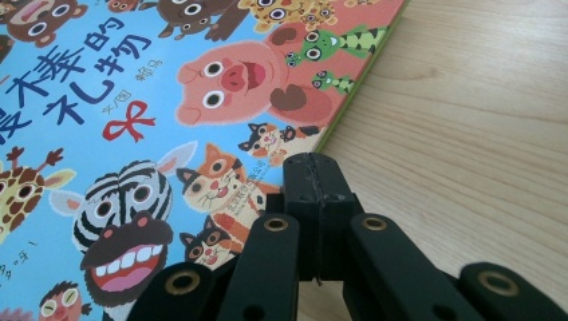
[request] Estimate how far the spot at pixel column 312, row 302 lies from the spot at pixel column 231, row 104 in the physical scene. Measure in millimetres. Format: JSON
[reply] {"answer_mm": 83}
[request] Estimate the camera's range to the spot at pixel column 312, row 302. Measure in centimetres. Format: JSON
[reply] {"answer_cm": 10.1}
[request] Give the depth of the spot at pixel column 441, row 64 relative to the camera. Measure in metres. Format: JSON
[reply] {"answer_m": 0.140}
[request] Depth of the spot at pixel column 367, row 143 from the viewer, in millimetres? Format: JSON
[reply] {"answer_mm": 128}
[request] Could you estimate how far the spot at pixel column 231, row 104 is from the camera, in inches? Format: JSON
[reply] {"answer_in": 4.9}
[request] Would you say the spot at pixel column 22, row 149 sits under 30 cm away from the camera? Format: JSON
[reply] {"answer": true}
